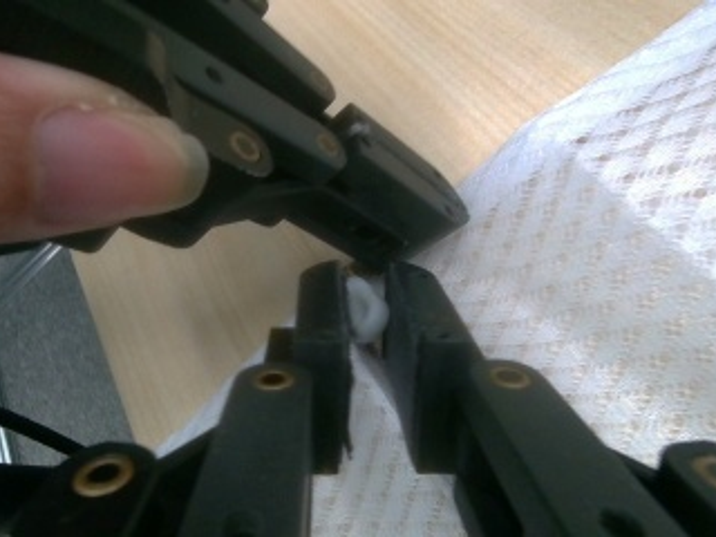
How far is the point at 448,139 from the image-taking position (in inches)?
5.65

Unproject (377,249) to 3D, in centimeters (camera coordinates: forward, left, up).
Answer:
(9.2, -0.3, 0.4)

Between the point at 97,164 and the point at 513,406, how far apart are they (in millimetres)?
61

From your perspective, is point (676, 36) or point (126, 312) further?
point (126, 312)

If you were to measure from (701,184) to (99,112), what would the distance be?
0.12 meters

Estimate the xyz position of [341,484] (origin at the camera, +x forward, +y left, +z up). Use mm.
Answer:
(117, 4, -52)

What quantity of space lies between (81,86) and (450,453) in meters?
0.07

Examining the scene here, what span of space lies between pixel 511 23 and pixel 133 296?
0.491 ft

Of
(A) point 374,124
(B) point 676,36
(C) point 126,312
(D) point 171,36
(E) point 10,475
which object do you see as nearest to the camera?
(D) point 171,36

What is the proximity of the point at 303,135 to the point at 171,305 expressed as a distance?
9.4 centimetres

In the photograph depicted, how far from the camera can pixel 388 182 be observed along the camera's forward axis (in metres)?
0.10

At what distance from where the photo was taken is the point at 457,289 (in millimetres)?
121

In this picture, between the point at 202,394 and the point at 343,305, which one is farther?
the point at 202,394

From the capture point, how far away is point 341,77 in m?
0.16

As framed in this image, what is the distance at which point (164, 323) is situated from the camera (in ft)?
0.51

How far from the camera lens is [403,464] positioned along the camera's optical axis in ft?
0.37

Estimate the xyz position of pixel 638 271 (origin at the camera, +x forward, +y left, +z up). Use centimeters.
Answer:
(10.9, -6.0, -0.1)

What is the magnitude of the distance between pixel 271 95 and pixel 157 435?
111 millimetres

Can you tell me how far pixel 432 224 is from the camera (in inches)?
4.20

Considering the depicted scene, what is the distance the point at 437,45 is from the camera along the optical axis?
6.15 inches

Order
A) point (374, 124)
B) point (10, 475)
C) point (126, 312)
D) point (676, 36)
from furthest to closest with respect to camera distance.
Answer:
point (10, 475) > point (126, 312) > point (676, 36) > point (374, 124)

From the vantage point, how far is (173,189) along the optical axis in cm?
6.6
